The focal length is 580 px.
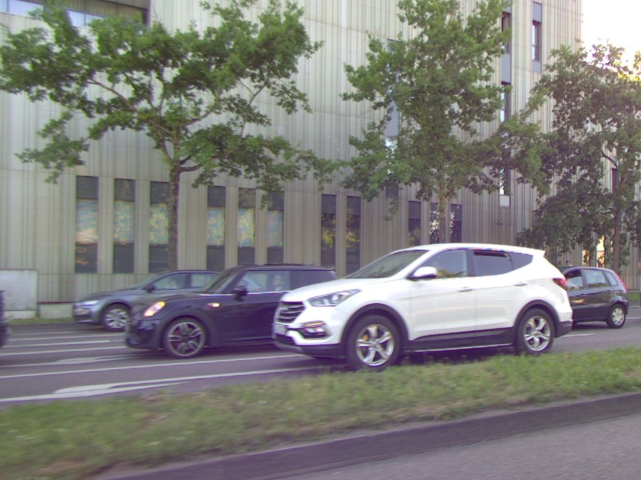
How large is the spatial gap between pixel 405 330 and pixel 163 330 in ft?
12.8

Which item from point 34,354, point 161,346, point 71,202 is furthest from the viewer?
point 71,202

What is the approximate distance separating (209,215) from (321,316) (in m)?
20.0

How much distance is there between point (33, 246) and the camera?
23.9 m

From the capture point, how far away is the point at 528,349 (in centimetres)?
696

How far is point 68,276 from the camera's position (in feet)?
79.8

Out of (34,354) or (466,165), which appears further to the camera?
(466,165)

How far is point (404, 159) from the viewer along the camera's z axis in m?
22.0

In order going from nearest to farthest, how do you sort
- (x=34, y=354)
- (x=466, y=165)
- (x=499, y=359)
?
(x=499, y=359), (x=34, y=354), (x=466, y=165)

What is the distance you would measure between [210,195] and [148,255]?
137 inches

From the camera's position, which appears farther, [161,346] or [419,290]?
[161,346]

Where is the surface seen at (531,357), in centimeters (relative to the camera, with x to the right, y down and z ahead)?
(250, 135, 659)

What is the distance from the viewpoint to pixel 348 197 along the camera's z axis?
28.7 meters

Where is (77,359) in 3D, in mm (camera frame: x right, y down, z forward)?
(-3318, 1618, 8763)

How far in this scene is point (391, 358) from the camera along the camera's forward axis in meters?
7.81

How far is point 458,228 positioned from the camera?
1218 inches

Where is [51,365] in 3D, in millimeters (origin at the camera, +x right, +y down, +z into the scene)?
(-3473, 1591, 8327)

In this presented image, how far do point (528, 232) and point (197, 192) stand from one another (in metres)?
15.7

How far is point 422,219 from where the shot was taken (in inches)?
1184

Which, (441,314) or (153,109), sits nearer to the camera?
(441,314)

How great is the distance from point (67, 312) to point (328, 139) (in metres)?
14.9

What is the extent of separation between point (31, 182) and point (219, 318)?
1725cm

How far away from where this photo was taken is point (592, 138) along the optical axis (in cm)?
2433
